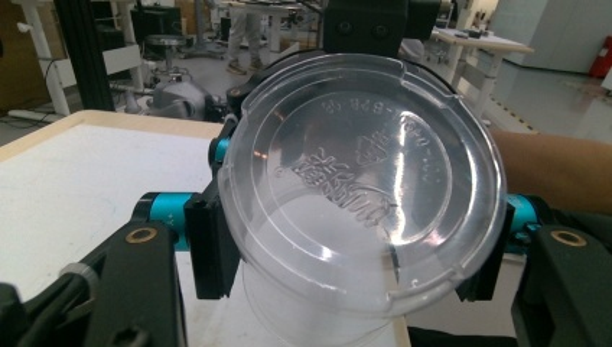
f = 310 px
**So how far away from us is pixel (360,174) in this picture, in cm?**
~8.5 centimeters

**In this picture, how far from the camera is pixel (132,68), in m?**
~2.427 meters

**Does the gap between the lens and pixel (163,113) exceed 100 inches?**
no

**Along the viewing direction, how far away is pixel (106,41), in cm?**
~221.4 centimeters

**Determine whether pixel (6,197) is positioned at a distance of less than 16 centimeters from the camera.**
no

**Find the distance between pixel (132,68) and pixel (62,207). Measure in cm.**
~249.2 centimeters

